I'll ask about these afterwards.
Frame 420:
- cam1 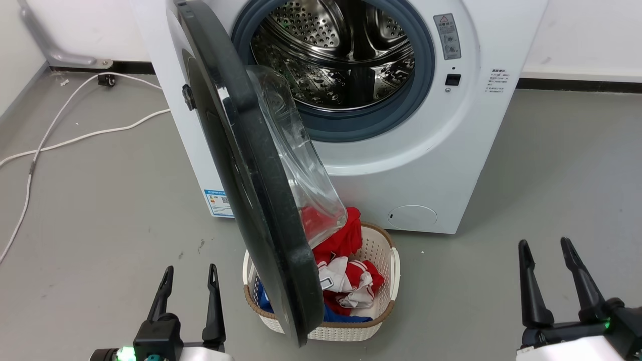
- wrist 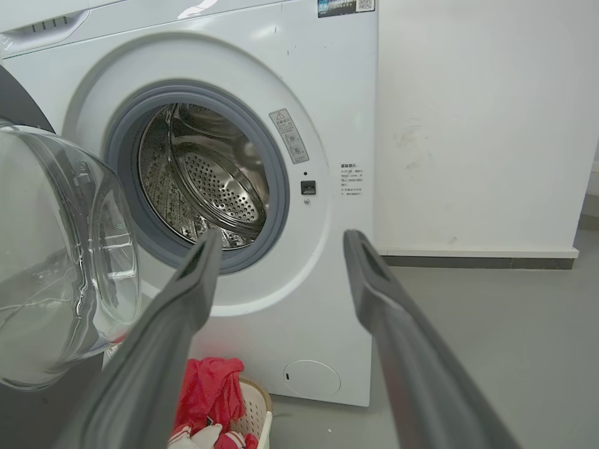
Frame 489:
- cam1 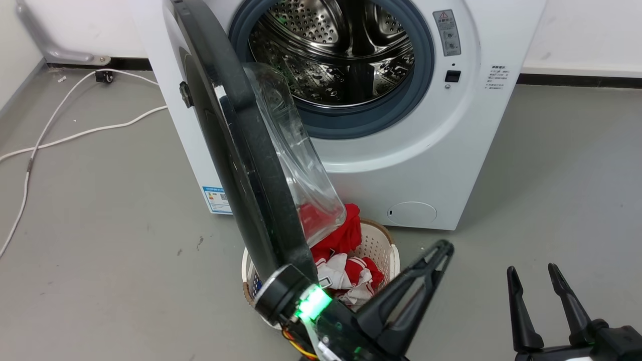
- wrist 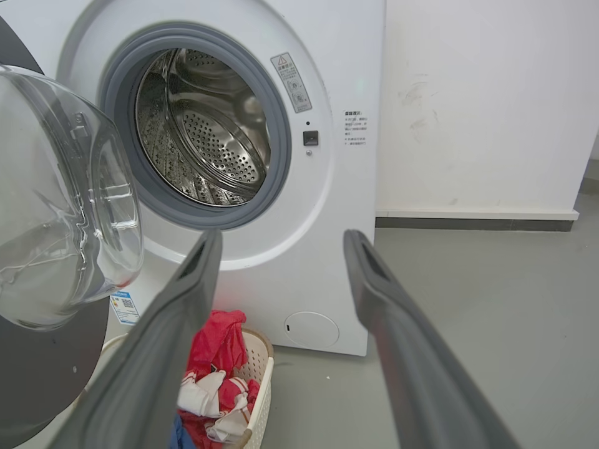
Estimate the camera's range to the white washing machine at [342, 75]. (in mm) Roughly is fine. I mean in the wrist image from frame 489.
Around 395 millimeters.
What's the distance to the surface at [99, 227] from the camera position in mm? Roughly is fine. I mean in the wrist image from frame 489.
Around 355 millimeters.
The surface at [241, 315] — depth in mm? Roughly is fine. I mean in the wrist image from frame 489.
Around 599 millimeters.
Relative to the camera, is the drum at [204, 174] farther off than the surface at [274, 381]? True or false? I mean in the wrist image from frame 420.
True.
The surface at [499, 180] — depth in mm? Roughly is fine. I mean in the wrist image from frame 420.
Around 968 millimeters.
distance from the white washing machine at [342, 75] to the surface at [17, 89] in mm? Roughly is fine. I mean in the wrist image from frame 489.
Around 363 millimeters.
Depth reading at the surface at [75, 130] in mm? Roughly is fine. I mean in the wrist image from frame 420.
Around 503 millimeters.
